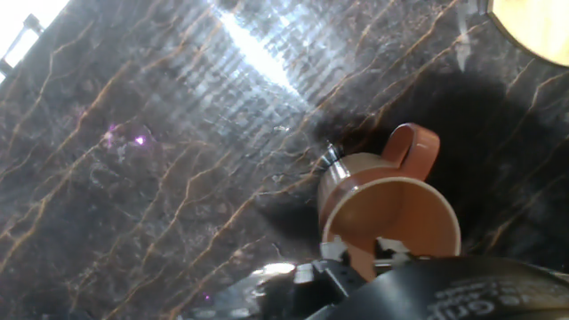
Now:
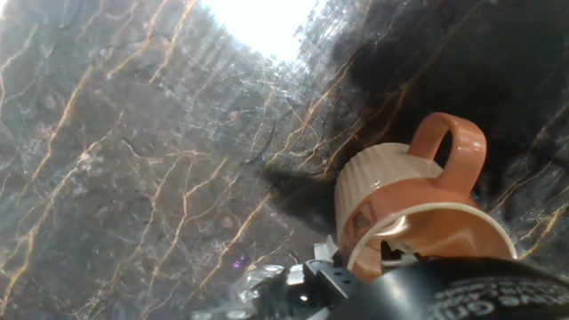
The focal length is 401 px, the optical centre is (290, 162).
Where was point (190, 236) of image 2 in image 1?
[187, 218]
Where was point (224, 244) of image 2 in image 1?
[216, 229]
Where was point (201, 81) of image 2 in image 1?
[218, 84]
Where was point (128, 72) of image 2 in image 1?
[159, 69]
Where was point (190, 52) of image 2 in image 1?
[214, 60]
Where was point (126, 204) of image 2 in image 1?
[136, 182]
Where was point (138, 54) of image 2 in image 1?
[170, 56]
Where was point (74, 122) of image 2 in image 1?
[105, 105]
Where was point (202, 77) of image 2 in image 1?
[220, 81]
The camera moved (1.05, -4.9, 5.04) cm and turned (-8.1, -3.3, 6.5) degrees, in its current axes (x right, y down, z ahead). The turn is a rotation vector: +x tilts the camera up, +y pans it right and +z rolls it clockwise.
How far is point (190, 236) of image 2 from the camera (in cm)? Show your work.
In image 1: (187, 218)
Lens distortion: small
With the camera's turn undone = (187, 218) rotated by (8.1, 3.3, -6.5) degrees = (216, 170)
Parallax in y = 170 - 236 = -66 px
Pixels from centre = 170 - 162 = 8 px
Depth = (focal length * move down - pixels from centre * move ahead) / parallax = (401 * (-4.9) - 8 * 5.04) / (-66) = (-1964.9 - 40.32) / (-66) = -2005.22 / (-66) = 30.4 cm
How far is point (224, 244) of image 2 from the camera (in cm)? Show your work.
In image 1: (216, 229)
Lens distortion: small
With the camera's turn undone = (216, 229) rotated by (8.1, 3.3, -6.5) degrees = (245, 178)
Parallax in y = 178 - 244 = -66 px
Pixels from centre = 178 - 162 = 16 px
Depth = (focal length * move down - pixels from centre * move ahead) / parallax = (401 * (-4.9) - 16 * 5.04) / (-66) = (-1964.9 - 80.64) / (-66) = -2045.54 / (-66) = 31.0 cm
